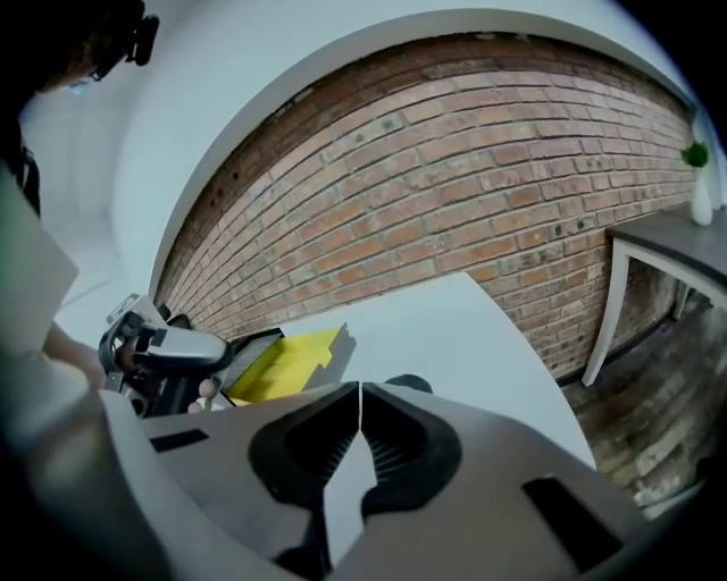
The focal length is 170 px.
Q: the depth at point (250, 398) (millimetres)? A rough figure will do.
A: Roughly 271 mm from the viewpoint.
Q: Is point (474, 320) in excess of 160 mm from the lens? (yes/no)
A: Yes
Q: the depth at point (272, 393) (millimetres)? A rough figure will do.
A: 271 mm from the camera.
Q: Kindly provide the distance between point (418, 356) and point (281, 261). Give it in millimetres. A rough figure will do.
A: Straight line: 529 mm.
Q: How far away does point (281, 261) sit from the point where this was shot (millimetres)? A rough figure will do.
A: Approximately 557 mm.
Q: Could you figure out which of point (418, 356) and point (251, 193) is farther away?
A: It would be point (251, 193).
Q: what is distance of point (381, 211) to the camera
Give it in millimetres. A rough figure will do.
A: 423 mm or so.
